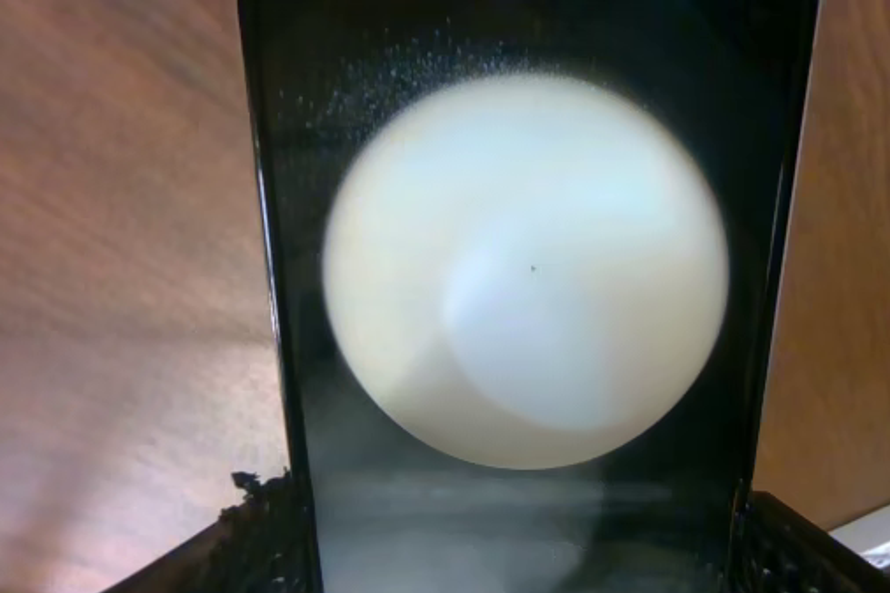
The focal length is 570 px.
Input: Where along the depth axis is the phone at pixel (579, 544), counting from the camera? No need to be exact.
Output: Roughly 9 cm.
